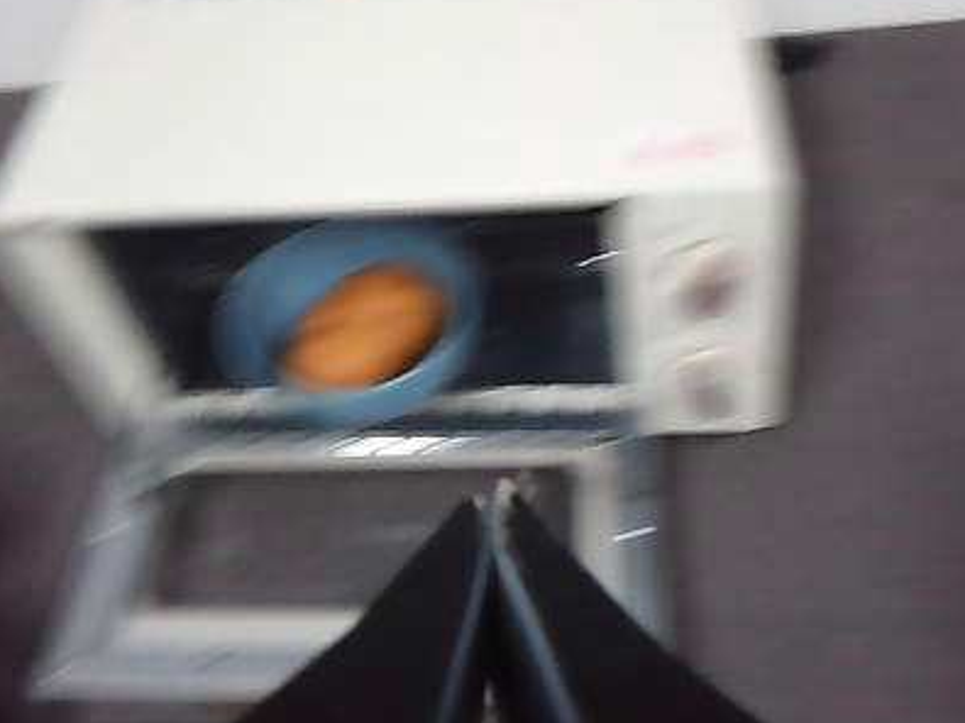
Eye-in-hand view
The orange-brown potato near <375, 326> is how far from the camera?
Answer: 20.9 inches
Tell me if the orange-brown potato near <375, 326> is wider than 2 inches.
Answer: yes
Find the depth of the blue bowl near <272, 291>.
Answer: 22.3 inches
